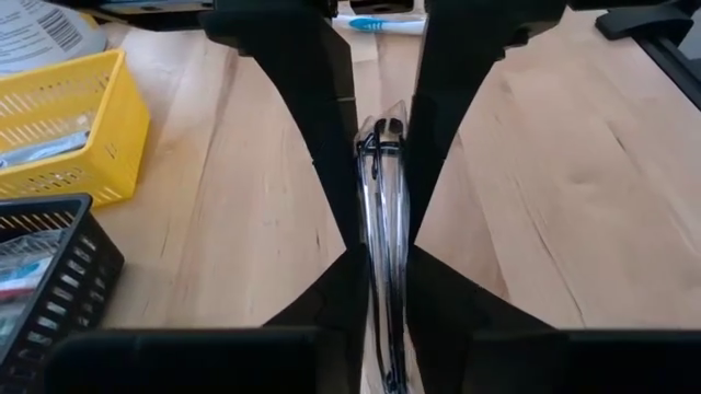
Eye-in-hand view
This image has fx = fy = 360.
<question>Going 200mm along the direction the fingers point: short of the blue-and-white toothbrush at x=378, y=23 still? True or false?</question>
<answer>True.</answer>
